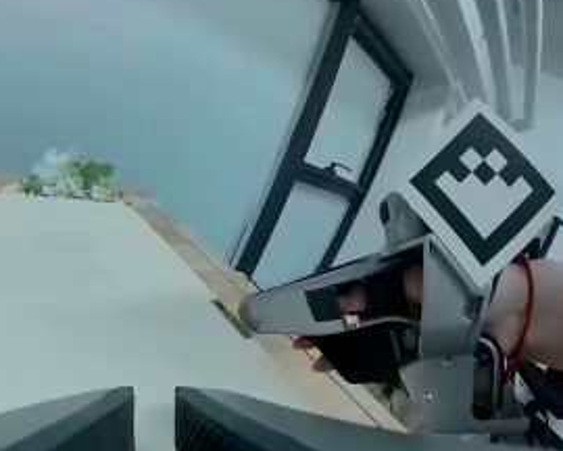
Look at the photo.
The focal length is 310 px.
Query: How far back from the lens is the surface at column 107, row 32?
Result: around 77.0 centimetres
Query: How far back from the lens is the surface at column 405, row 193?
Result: around 15.5 centimetres
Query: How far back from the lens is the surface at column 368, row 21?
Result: around 157.1 centimetres
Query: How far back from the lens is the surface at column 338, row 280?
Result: around 17.6 centimetres
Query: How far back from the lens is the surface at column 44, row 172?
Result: around 29.7 centimetres
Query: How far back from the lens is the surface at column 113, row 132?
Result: around 92.1 centimetres
